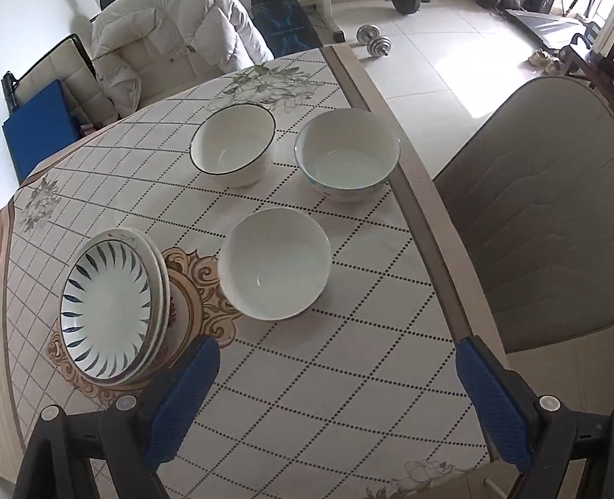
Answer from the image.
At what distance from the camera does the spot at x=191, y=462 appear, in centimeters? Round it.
The spot at x=191, y=462 appears at a camera distance of 29cm.

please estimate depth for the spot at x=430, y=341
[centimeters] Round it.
Seen from the camera, the spot at x=430, y=341 lies at a depth of 30cm.

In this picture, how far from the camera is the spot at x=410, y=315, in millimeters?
The spot at x=410, y=315 sits 318mm from the camera.

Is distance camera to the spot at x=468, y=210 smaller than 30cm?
No

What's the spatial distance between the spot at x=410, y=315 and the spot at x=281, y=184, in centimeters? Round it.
As the crow flies, the spot at x=410, y=315 to the spot at x=281, y=184 is 23cm.

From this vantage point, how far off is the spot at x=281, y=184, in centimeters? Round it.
The camera sees the spot at x=281, y=184 at a depth of 40cm.

